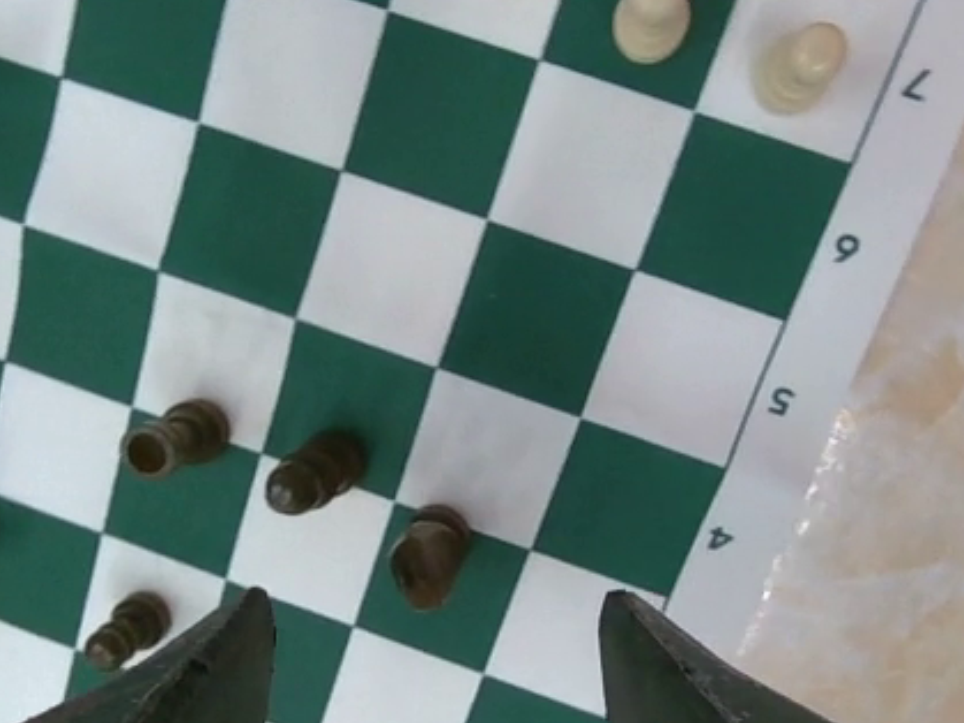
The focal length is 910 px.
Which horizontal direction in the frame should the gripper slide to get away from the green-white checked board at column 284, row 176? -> right
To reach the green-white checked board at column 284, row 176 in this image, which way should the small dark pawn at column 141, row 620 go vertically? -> up
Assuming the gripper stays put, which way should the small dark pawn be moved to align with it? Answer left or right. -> right
